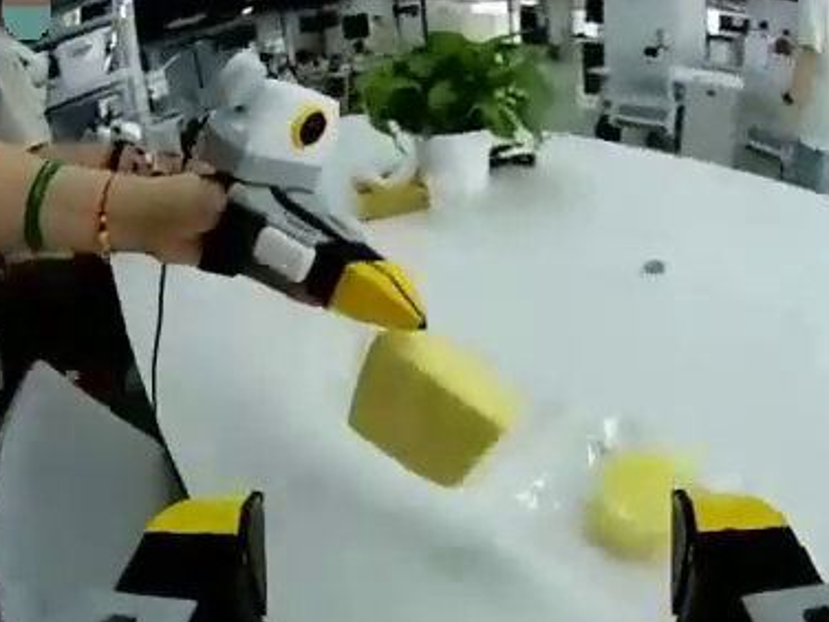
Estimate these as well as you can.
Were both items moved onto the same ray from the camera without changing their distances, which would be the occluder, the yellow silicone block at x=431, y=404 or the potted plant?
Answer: the yellow silicone block
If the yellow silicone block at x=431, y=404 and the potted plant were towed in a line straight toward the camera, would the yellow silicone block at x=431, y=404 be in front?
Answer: yes
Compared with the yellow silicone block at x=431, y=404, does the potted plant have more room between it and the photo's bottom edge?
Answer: yes
